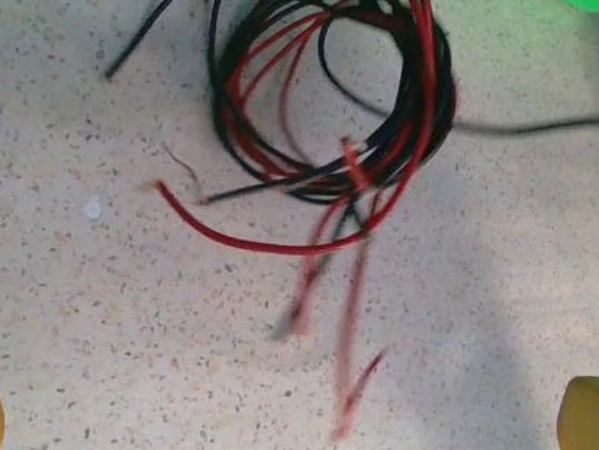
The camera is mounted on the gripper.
Seen from the camera, the point at [540, 222] lies at a depth of 0.45 m.
Seen from the camera, the point at [138, 333] lies at a depth of 0.25 m.
Seen from the camera, the point at [459, 291] lies at a depth of 0.39 m.
Seen from the camera, the point at [177, 314] lies at a depth of 0.26 m.
Seen from the camera, the point at [546, 408] lies at a depth of 0.43 m.
Seen from the camera, the point at [18, 259] lies at a depth of 0.22 m.
